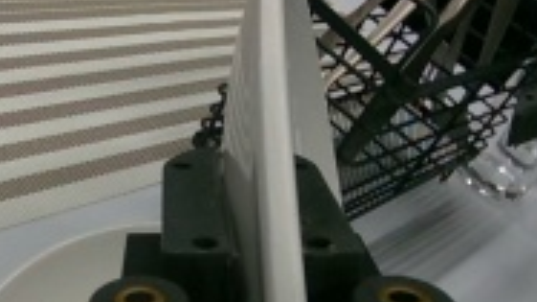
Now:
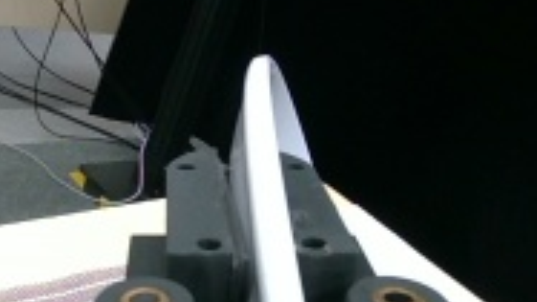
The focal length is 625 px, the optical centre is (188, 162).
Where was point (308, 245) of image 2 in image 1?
on the gripper
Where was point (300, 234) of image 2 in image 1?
on the gripper
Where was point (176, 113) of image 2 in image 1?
out of view
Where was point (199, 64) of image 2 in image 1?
out of view
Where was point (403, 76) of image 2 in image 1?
out of view
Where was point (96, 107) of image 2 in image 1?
out of view
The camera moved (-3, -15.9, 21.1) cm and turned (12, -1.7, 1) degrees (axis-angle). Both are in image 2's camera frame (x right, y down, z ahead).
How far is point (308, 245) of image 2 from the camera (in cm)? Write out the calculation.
In image 1: it moves with the camera, so can't triangulate
Estimated depth ≈ 8.3 cm
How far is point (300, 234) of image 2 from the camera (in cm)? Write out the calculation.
In image 1: it moves with the camera, so can't triangulate
Estimated depth ≈ 8.4 cm
